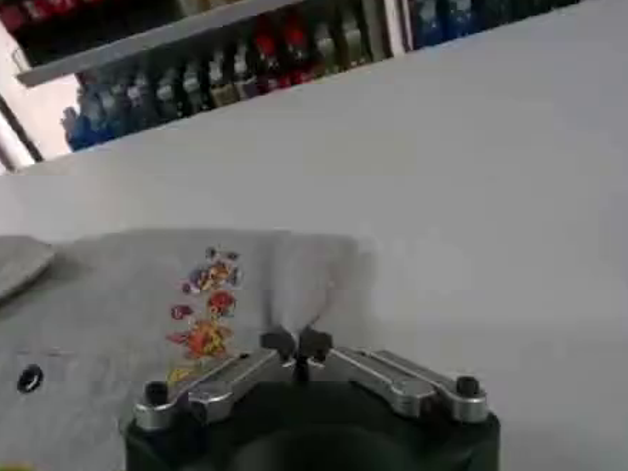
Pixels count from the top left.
[INFO] the shirt near x=96, y=327 depth from viewpoint (m): 0.273
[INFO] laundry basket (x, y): not found
